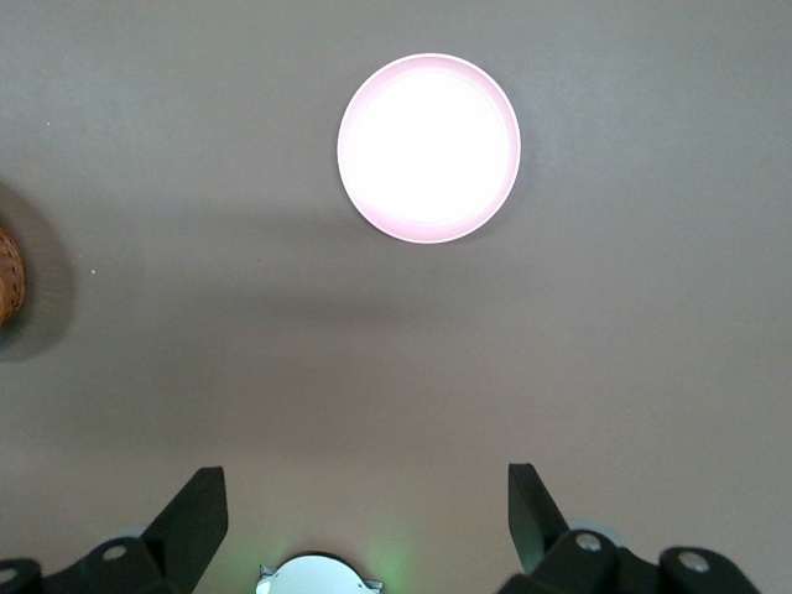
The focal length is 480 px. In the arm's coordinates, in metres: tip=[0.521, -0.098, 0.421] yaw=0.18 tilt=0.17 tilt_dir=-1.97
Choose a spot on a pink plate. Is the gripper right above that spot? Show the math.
Pink plate: pixel (430, 130)
Where the gripper would land: (419, 257)
Offset right in the picture ~ 0.012 m
Offset up in the picture ~ 0.143 m
Picture right, in the arm's axes = (cos(yaw), sin(yaw)) = (cos(0.18), sin(0.18)) = (0.984, 0.179)
Picture up, in the arm's axes = (-sin(yaw), cos(yaw)) = (-0.179, 0.984)
Move = offset right * picture right + offset up * picture up = 0.012 * (0.984, 0.179) + 0.143 * (-0.179, 0.984) = (-0.014, 0.143) m
New position = tip + move = (0.521, -0.098) + (-0.014, 0.143) = (0.507, 0.045) m
Length of the move = sqrt((-0.014)**2 + 0.143**2) = 0.144 m
Lined up (within 0.02 m)? 0.144 >= 0.02, so no
